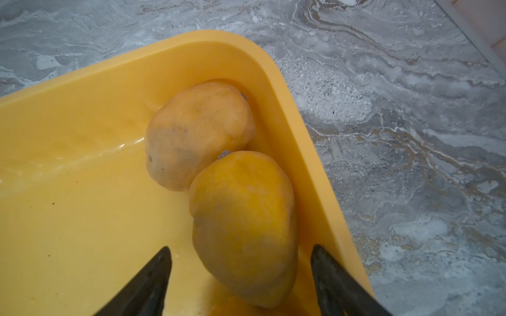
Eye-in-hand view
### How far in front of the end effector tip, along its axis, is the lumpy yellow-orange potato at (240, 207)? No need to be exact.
about 7 millimeters

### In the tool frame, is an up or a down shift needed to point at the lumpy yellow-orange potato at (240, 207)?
up

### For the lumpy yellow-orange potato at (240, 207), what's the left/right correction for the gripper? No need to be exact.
left: 2 millimeters

